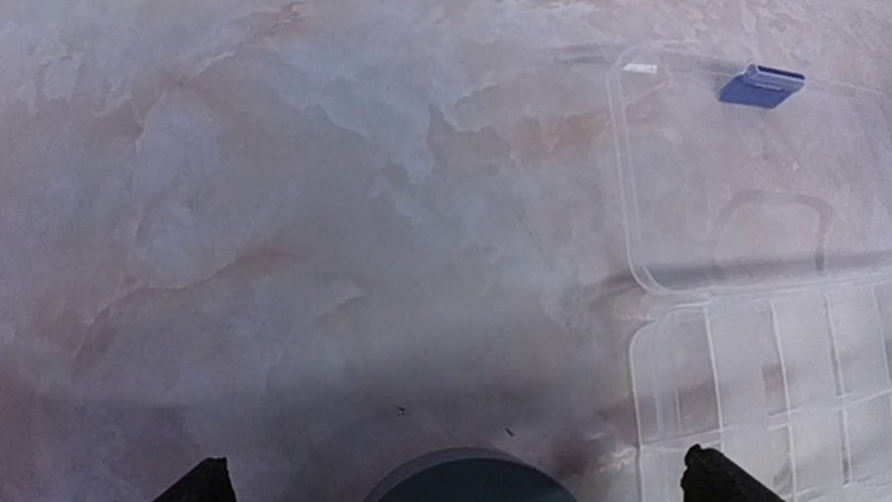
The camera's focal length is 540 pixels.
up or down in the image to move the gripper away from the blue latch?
Down
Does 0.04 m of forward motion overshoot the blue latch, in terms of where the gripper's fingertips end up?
No
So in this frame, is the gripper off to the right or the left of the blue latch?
Left
